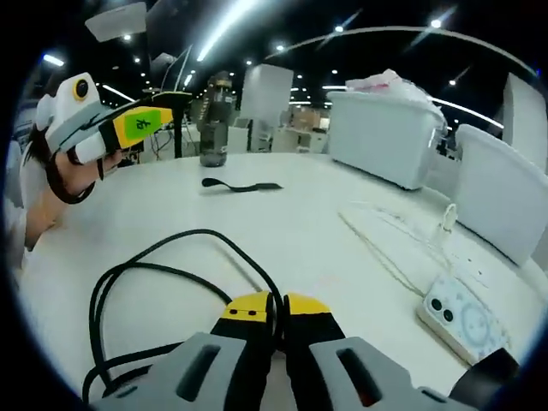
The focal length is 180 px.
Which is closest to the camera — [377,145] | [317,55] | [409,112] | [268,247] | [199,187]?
[268,247]

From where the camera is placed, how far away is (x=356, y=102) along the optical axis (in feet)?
1.663

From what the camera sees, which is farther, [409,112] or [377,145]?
[377,145]

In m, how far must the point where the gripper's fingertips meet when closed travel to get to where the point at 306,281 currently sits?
0.022

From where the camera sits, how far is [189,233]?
0.166 metres

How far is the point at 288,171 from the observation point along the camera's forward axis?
45.6 cm

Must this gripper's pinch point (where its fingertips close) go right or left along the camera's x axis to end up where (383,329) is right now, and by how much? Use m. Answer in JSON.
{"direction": "right", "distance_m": 0.065}

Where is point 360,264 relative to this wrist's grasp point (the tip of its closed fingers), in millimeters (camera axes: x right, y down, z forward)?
(69, 5, 43)

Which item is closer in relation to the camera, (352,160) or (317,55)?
(352,160)

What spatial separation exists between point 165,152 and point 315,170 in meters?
1.633

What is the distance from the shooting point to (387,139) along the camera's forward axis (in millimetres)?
470

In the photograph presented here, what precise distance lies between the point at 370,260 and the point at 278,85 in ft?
17.296

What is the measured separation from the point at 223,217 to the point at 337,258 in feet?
0.473

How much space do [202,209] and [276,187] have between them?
0.148m

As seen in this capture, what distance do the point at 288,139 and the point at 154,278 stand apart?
150.78 inches

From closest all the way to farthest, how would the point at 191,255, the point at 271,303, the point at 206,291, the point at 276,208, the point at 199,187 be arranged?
the point at 271,303 < the point at 206,291 < the point at 191,255 < the point at 276,208 < the point at 199,187

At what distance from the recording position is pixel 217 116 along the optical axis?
14.27 inches

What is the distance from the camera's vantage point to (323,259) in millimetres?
172

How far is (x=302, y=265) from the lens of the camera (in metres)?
0.163

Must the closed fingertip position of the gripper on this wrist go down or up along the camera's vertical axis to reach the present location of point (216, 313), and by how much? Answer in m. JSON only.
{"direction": "down", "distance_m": 0.020}

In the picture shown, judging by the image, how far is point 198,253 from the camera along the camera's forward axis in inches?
6.09

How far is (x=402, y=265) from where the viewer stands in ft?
0.551

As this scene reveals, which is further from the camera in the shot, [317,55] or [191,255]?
[317,55]

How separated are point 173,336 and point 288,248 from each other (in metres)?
0.137

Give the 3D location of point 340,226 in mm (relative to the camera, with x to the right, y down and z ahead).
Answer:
(77, 28, 237)

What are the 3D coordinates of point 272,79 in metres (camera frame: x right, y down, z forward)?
(-0.302, -3.485, 4.077)

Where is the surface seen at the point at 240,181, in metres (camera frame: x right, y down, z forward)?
(-0.085, -0.047, 0.346)
